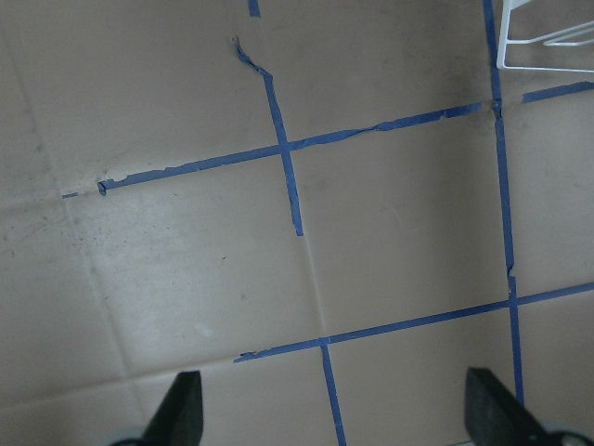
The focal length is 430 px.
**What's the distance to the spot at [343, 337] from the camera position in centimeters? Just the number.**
52.9

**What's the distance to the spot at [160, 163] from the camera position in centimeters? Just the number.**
46.7

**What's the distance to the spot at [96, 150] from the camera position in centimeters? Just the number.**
46.1

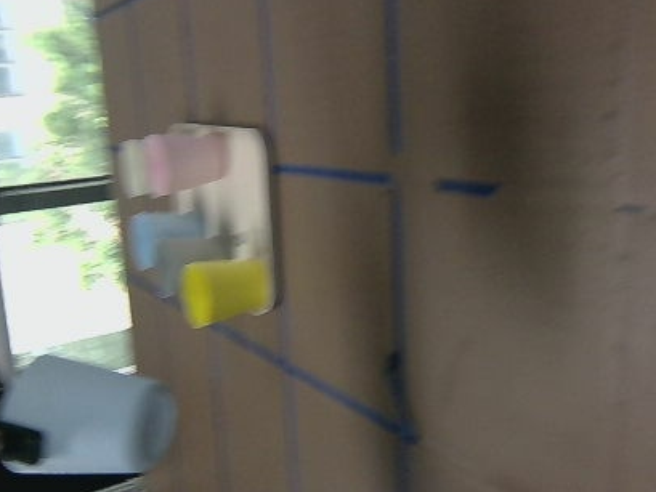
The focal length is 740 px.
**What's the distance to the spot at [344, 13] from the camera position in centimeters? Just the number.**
56.9

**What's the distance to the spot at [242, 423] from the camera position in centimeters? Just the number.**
80.5

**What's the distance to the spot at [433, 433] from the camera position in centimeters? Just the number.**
55.7

